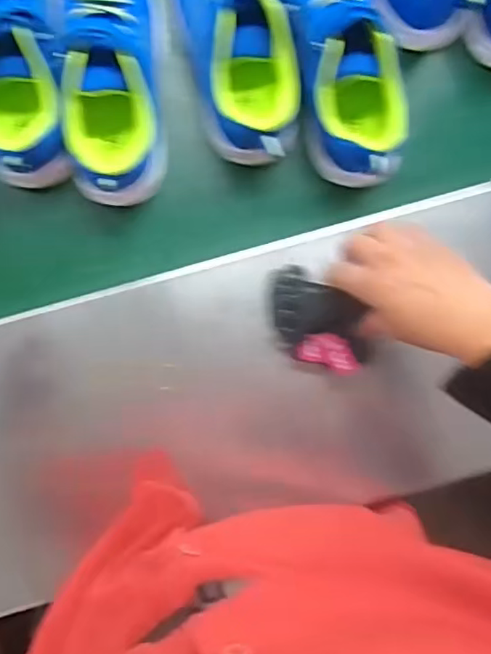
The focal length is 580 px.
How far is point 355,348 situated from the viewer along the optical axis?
502mm

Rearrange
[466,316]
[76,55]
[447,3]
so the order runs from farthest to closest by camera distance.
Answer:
[447,3] > [76,55] > [466,316]

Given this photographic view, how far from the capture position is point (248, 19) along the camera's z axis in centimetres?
48.1

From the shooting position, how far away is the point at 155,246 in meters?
0.540

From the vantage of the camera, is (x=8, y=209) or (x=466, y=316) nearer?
(x=466, y=316)

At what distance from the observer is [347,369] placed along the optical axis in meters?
0.500

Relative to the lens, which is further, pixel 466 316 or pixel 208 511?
pixel 208 511

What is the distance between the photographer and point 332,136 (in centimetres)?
48.4

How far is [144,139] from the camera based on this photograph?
46.3 centimetres

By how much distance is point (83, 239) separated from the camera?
52.7 cm

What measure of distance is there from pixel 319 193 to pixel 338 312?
132 millimetres

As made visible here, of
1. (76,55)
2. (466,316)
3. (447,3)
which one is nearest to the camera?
(466,316)

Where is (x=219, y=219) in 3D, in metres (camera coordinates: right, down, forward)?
(-0.025, -0.103, 0.542)

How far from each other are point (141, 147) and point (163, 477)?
0.275m

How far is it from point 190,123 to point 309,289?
0.197 m

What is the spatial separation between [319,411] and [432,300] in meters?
0.189

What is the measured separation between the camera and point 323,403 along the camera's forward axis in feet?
1.811

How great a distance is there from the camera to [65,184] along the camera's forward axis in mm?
509

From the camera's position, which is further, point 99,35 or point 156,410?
point 156,410

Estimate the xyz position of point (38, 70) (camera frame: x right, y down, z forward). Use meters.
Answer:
(-0.169, -0.209, 0.442)

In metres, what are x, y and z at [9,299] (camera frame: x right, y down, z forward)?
(-0.222, -0.026, 0.529)

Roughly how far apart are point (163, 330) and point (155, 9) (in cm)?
30.2

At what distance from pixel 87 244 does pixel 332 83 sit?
0.861 ft
